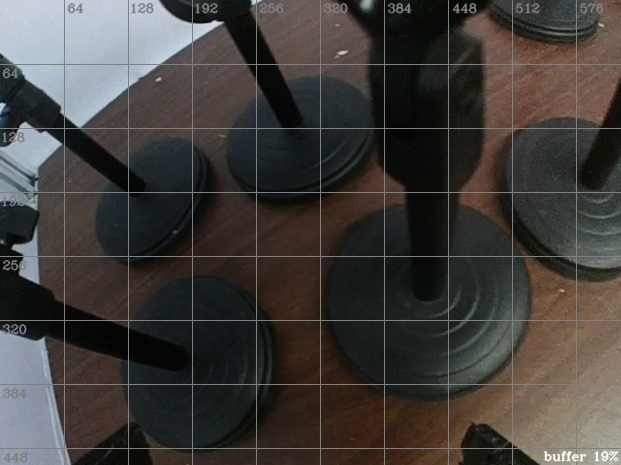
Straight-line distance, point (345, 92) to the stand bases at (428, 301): 16.3 centimetres.
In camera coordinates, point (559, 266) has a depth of 17.8 centimetres.
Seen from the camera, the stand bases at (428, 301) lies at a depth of 18.1 centimetres.
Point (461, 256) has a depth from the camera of 18.8 centimetres.
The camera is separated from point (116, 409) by 22.4 centimetres.
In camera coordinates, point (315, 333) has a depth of 21.0 centimetres.
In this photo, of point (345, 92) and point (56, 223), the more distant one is point (56, 223).
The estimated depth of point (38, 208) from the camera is 36.2 centimetres.
